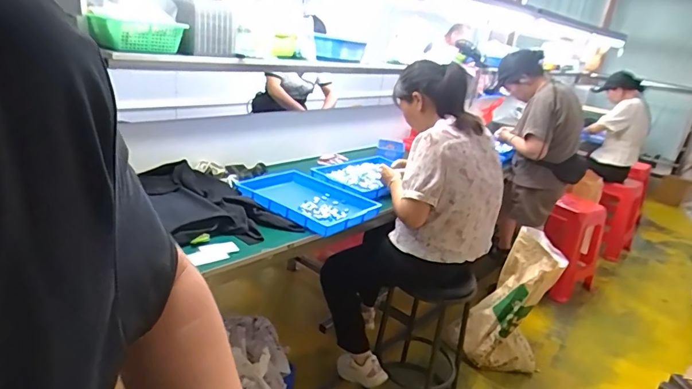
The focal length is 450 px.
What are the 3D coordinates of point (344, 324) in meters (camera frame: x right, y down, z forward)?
(-0.005, 0.493, 1.716)

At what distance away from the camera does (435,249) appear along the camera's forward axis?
143.3 centimetres

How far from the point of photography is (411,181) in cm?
137.9

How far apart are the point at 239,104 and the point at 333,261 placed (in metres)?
1.384

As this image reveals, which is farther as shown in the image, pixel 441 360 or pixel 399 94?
pixel 441 360

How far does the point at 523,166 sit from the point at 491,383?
0.995 m

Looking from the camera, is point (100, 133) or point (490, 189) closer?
point (100, 133)

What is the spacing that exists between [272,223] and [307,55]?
2.388 ft

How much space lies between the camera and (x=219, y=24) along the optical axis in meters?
1.376

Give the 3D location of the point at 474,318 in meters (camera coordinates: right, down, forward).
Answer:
(0.576, 0.556, 2.032)

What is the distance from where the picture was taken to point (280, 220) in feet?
4.379

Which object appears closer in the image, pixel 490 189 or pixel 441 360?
pixel 490 189

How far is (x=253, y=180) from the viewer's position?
1.592 m

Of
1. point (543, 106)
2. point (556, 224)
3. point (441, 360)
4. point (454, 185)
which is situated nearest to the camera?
point (454, 185)

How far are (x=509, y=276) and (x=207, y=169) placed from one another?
1.376 metres

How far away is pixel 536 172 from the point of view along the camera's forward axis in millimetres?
2103

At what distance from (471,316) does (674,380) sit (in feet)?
2.905

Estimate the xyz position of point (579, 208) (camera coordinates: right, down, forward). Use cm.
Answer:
(128.9, 7.8, 249.3)

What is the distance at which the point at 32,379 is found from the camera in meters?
0.189

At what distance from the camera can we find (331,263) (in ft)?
5.892

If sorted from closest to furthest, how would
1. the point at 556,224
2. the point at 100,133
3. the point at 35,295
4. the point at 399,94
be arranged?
the point at 35,295 < the point at 100,133 < the point at 399,94 < the point at 556,224

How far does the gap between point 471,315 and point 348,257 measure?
2.344 feet

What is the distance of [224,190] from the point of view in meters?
1.447
